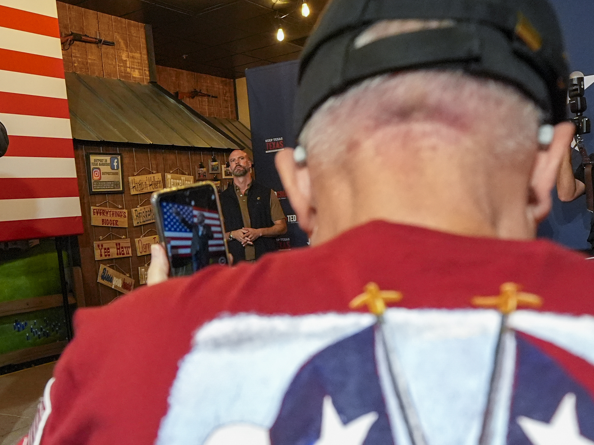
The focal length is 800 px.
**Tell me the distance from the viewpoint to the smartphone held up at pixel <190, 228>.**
49.3 inches.

